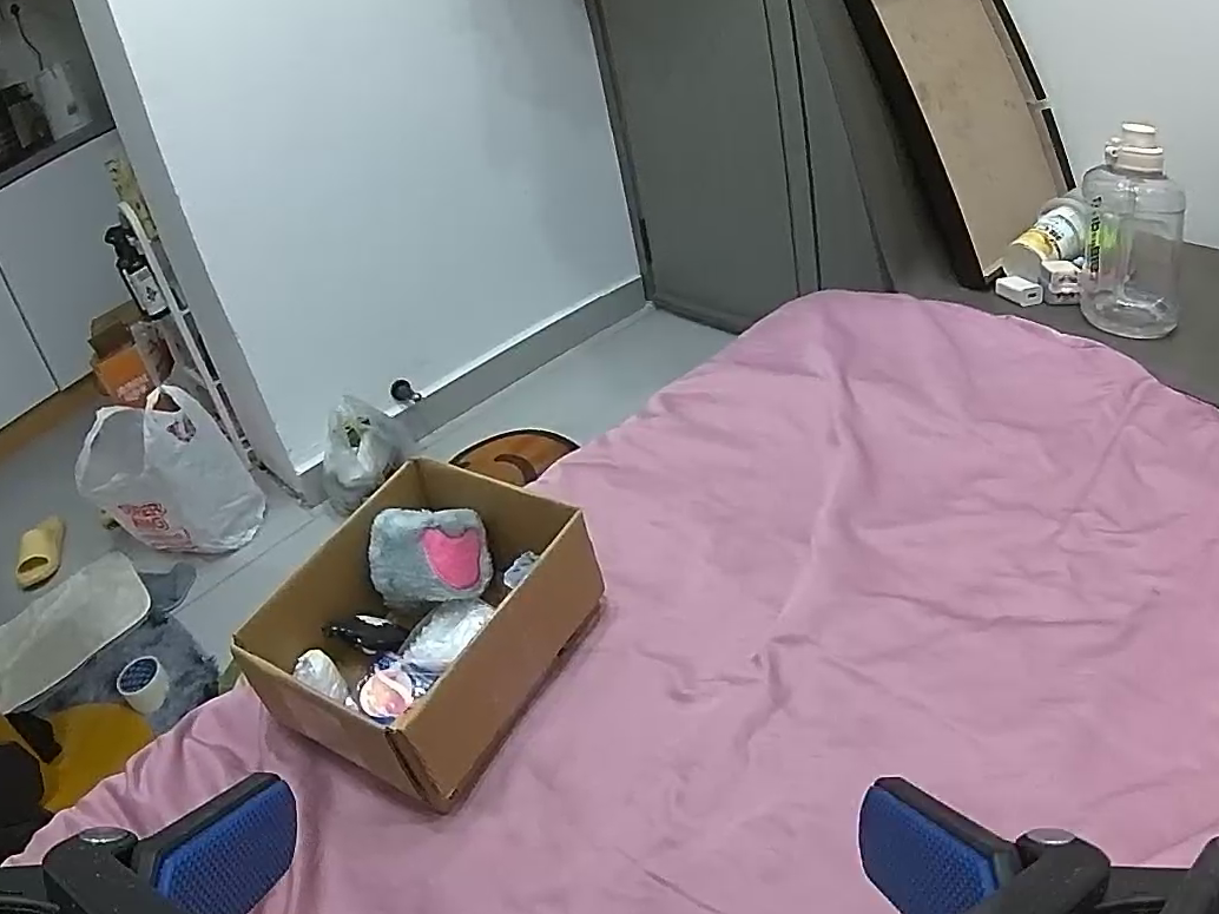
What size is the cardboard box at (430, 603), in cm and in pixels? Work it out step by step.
True span ≈ 21.4 cm
Edges: (327, 747), (515, 487)
Span in the image = √((515 - 327)² + (747 - 487)²) = 321 px
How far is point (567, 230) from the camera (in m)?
1.752
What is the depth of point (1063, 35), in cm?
89.9
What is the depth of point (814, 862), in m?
0.435
